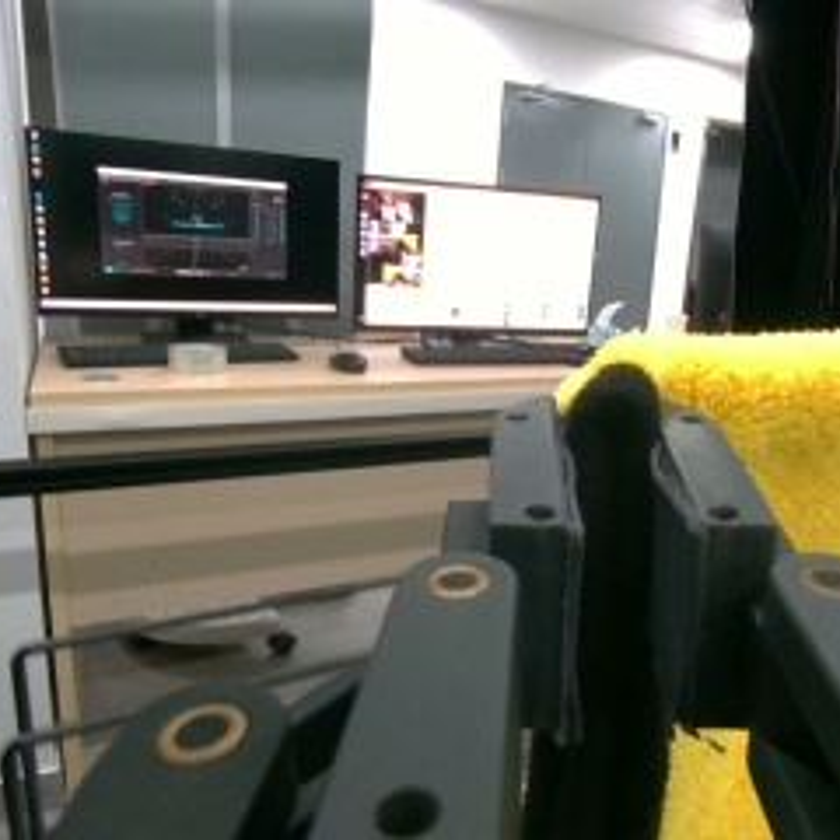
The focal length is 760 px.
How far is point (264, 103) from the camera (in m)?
1.783
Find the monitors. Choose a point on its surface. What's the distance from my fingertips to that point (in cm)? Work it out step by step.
Where the fingertips would meet: pixel (583, 471), depth ≈ 11.4 cm
Monitors: pixel (292, 243), depth ≈ 169.3 cm
Forward = object depth - fingertip depth = 169.3 - 11.4 = 157.9 cm
Right of the fingertips ≈ -51.6 cm
Down from the fingertips ≈ -40.4 cm
Straight-line distance = √(forward² + right² + down²) = √(157.9² + (-51.6)² + (-40.4)²) = 171.0 cm
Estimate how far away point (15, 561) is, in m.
1.200
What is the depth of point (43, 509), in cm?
122.8
